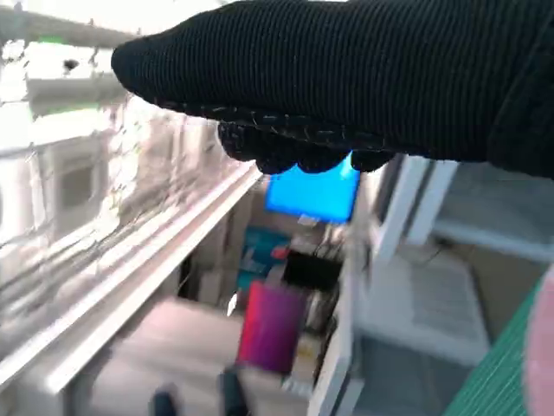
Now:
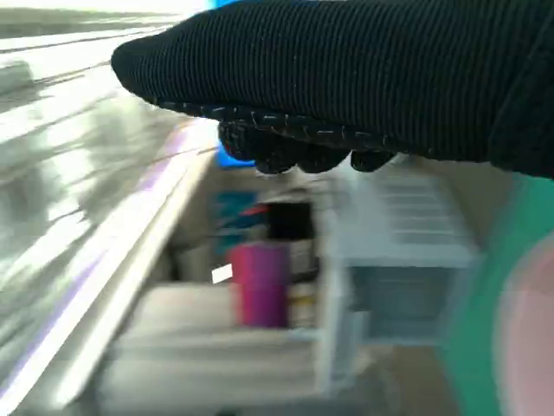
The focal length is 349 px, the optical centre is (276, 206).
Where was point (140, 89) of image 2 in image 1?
on the gripper
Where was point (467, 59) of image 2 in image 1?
on the gripper
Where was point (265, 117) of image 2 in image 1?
on the gripper
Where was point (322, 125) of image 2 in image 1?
on the gripper
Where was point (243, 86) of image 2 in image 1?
on the gripper
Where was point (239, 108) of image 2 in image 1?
on the gripper
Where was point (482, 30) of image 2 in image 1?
on the gripper
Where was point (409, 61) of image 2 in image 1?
on the gripper
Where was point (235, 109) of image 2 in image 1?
on the gripper
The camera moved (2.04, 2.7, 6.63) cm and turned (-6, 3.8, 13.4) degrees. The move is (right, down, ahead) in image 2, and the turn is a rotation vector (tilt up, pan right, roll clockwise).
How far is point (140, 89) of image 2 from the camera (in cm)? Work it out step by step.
Same point in image 1: it moves with the camera, so can't triangulate
Depth by eye ≈ 7.8 cm
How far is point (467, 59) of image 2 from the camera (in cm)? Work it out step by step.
Same point in image 1: it moves with the camera, so can't triangulate
Depth by eye ≈ 5.3 cm
